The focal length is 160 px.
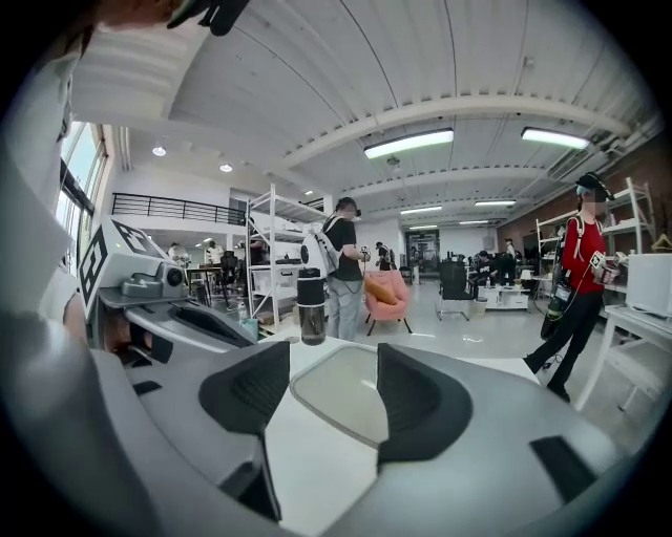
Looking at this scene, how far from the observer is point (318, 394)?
0.275 m

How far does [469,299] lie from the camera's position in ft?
6.862

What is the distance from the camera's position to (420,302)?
11.657ft

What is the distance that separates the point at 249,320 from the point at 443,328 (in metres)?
2.852

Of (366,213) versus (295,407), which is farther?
(366,213)

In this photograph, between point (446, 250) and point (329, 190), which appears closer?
point (329, 190)

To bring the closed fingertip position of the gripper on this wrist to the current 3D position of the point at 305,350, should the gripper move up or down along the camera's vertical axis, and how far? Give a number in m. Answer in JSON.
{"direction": "down", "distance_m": 0.217}

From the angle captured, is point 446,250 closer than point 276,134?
No

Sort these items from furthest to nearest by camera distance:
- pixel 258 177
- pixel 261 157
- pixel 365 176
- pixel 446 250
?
pixel 258 177
pixel 446 250
pixel 365 176
pixel 261 157

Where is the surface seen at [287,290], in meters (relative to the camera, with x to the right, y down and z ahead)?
(-0.659, 0.324, 2.093)

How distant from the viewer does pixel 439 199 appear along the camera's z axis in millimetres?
4406

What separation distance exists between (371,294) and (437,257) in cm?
434.3

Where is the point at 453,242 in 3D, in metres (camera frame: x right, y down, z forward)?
(4.098, -0.817, 4.807)

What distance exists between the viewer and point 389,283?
234.7cm

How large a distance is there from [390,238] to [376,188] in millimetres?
2126

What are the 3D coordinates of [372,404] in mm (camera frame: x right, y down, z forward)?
(70, 266, 245)

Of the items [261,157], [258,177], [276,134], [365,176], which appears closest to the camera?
[276,134]

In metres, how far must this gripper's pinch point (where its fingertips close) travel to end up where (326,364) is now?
0.346

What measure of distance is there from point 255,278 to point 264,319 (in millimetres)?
612

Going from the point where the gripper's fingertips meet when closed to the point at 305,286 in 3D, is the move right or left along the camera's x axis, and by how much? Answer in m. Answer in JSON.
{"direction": "left", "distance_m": 0.091}

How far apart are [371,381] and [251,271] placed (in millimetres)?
2235

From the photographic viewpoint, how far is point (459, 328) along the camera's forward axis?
77.64 inches

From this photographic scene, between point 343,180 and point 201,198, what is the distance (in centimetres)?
682.5

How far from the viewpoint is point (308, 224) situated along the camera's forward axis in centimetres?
280.6

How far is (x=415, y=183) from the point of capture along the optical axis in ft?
10.515

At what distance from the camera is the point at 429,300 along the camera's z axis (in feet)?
11.886

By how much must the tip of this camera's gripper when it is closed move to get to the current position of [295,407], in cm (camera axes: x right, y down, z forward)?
(-7.1, 22.1, 13.7)
